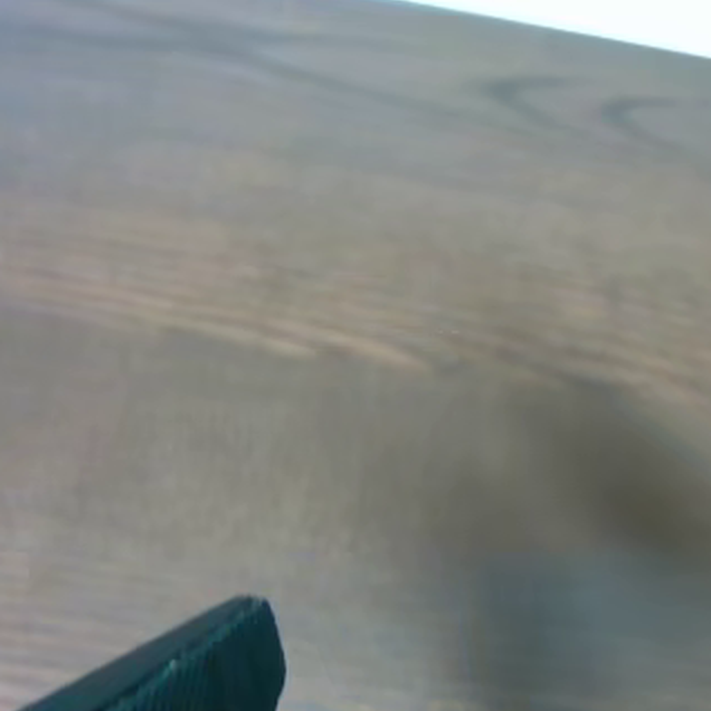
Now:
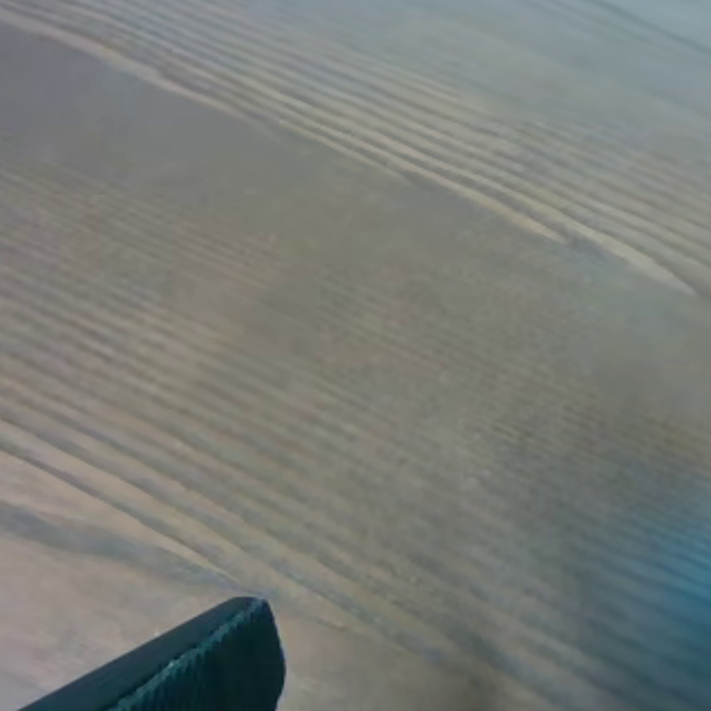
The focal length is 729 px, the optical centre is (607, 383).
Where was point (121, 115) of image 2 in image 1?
out of view
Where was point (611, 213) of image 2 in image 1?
[352, 311]
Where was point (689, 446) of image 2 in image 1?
[445, 505]
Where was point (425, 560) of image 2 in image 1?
hidden
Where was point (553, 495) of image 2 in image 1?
[345, 579]
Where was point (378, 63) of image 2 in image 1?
[110, 214]
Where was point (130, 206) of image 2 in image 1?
out of view
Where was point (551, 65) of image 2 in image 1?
[274, 167]
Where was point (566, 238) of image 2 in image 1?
[318, 348]
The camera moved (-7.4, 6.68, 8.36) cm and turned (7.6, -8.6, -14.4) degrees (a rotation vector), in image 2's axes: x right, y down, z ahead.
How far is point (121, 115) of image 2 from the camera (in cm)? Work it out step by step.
In image 1: out of view, so can't triangulate
Depth by eye ~ 30.8 cm
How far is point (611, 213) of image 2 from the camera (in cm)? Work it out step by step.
In image 1: (352, 311)
Lens distortion: small
Corrected for the turn = (352, 311) rotated by (-7.6, 8.6, 14.4) degrees = (483, 363)
Shift in y = 363 - 213 = 150 px
Pixels from centre = 363 - 383 = -20 px
Depth = (focal length * move down - pixels from centre * move ahead) / shift = (729 * 6.68 - (-20) * 8.36) / 150 = (4869.72 - (-167.2)) / 150 = 5036.92 / 150 = 33.6 cm
